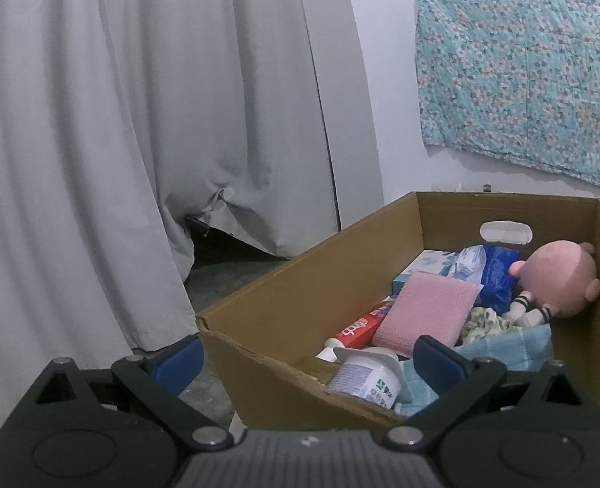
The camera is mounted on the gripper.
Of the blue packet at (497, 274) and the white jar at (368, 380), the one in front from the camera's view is the white jar.
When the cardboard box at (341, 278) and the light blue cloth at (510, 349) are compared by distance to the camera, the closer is the light blue cloth.
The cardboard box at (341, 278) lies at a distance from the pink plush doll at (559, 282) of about 0.230 m.
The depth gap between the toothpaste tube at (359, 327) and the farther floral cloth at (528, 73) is 0.879 m.
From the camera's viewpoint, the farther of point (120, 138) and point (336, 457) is point (120, 138).
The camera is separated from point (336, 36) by 1.239 m.
